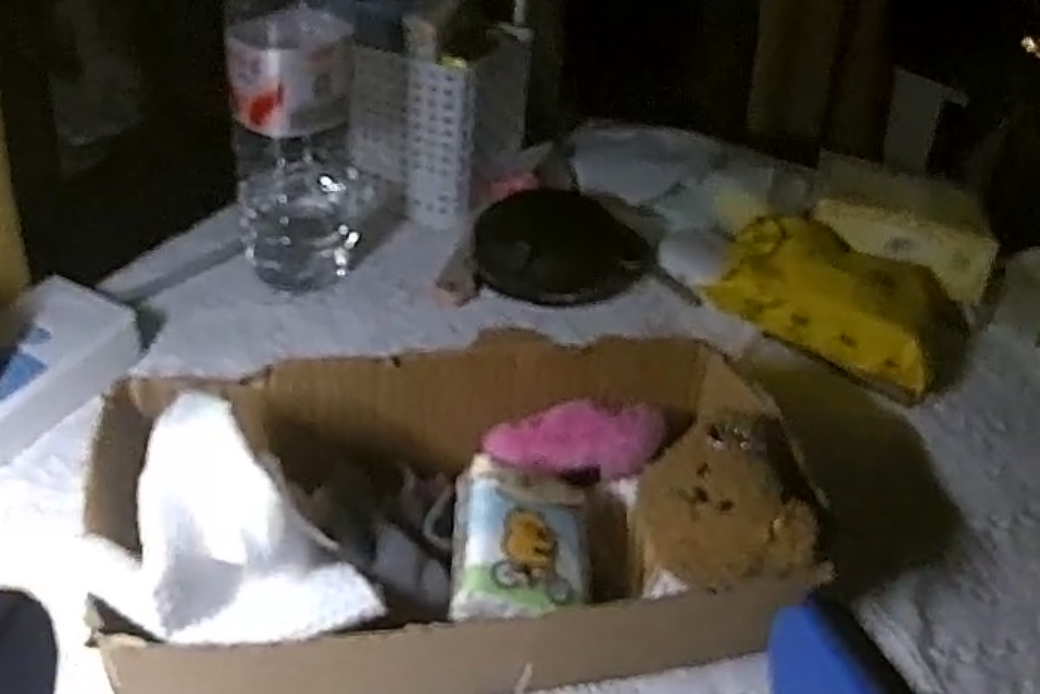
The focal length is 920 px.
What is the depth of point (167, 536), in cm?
27.9
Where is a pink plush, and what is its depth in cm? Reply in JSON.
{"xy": [581, 433], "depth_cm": 36.8}
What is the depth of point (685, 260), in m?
0.556
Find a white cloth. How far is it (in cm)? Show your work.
Location: (226, 569)
Edge pixels: (135, 621), (291, 497)
Apparent size = √((291 - 135)² + (621 - 497)²) = 199 px
Real size ≈ 6.4 cm
Distance = focal length × real size / apparent size = 920 × 6.4 / 199 = 29.6 cm
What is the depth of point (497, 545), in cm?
30.5
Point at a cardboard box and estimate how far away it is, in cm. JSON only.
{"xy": [424, 406], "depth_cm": 38.8}
